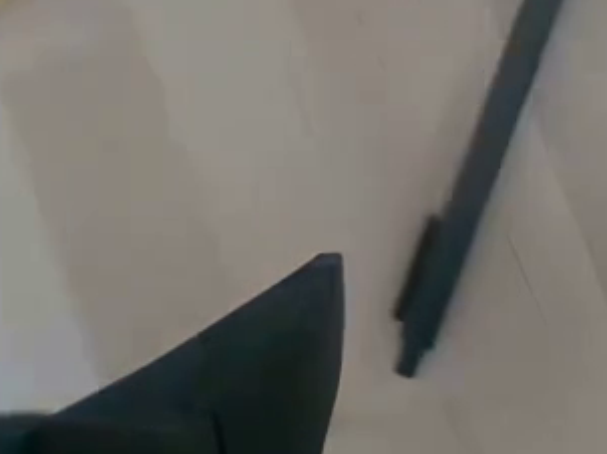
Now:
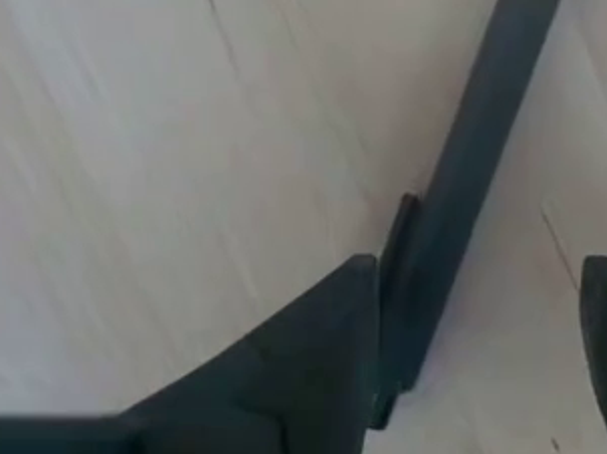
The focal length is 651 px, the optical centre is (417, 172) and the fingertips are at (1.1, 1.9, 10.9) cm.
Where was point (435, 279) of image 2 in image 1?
[446, 273]
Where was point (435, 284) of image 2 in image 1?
[446, 277]
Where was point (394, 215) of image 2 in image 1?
[421, 229]
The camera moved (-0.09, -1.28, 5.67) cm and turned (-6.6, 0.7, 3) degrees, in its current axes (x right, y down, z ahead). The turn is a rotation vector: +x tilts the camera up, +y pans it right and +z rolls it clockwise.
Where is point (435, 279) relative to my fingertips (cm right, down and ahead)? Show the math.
Same point in image 1: (446, 273)
Lens distortion: small
Without the rotation = (446, 273) rotated by (6.6, -0.7, -3) degrees = (441, 196)
Parallax in y = 196 - 279 = -83 px
Pixels from centre = 196 - 172 = 24 px
Depth = (focal length × move down - pixels from centre × move ahead) / parallax = (651 × (-1.28) - 24 × 5.67) / (-83) = (-833.28 - 136.08) / (-83) = -969.36 / (-83) = 11.7 cm
Right of the camera = (x - centre x) × depth / focal length = (435 - 417) × 11.7 / 651 = 0.3 cm
Down from the camera = (y - centre y) × depth / focal length = (279 - 172) × 11.7 / 651 = 1.9 cm
Offset = (right, down, depth) - fingertips = (0.3, 1.9, 11.7) - (1.1, 1.9, 10.9) = (-0.8, 0.0, 0.8) cm
Between the fingers? maybe
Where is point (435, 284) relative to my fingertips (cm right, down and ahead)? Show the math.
Same point in image 1: (446, 277)
Lens distortion: small
Without the rotation = (446, 277) rotated by (6.6, -0.7, -3) degrees = (441, 200)
Parallax in y = 200 - 284 = -84 px
Pixels from centre = 200 - 172 = 28 px
Depth = (focal length × move down - pixels from centre × move ahead) / parallax = (651 × (-1.28) - 28 × 5.67) / (-84) = (-833.28 - 158.76) / (-84) = -992.04 / (-84) = 11.8 cm
Right of the camera = (x - centre x) × depth / focal length = (435 - 417) × 11.8 / 651 = 0.3 cm
Down from the camera = (y - centre y) × depth / focal length = (284 - 172) × 11.8 / 651 = 2.0 cm
Offset = (right, down, depth) - fingertips = (0.3, 2.0, 11.8) - (1.1, 1.9, 10.9) = (-0.8, 0.1, 0.9) cm
Between the fingers? maybe
